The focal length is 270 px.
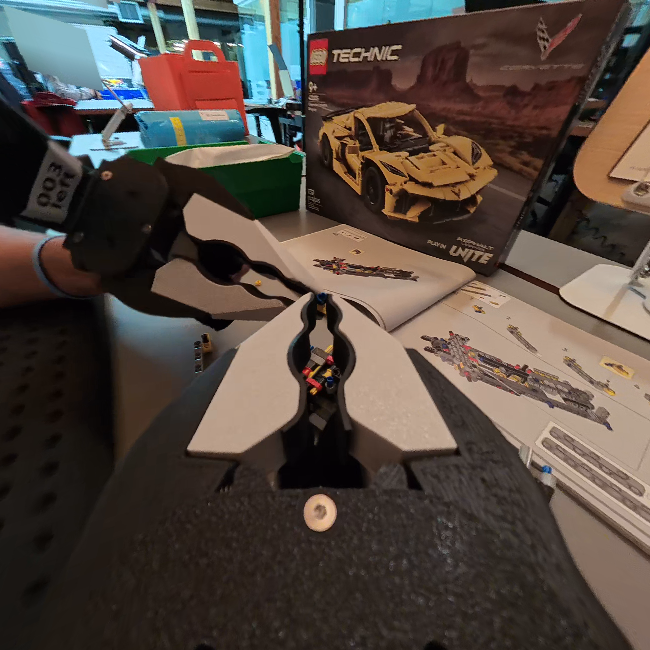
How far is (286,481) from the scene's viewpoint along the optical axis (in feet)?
0.60

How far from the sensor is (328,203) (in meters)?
0.53

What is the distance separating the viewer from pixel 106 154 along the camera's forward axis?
3.217ft

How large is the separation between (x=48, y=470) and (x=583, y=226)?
3006 mm

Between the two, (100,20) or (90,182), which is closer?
(90,182)

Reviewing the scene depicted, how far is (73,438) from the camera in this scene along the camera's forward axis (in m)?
0.19

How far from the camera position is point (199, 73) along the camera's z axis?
1.06 meters

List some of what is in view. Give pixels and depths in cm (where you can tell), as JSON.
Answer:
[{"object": "open instruction booklet", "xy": [527, 369], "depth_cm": 25.9}, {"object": "blue pin", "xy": [321, 298]}, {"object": "green bin", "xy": [253, 176], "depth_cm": 48.6}]

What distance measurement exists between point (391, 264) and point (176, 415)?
37.6cm

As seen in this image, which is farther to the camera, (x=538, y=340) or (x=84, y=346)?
(x=538, y=340)

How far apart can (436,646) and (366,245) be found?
46.0 centimetres

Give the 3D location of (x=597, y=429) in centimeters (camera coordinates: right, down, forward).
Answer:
(21.4, 8.2, 21.4)

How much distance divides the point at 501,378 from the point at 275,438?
0.25 m

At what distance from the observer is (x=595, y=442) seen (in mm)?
206

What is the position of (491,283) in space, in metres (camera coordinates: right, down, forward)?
(0.230, -0.057, 0.377)

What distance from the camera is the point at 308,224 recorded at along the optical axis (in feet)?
1.73

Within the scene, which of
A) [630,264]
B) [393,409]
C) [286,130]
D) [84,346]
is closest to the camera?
[393,409]

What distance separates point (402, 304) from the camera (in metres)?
0.30
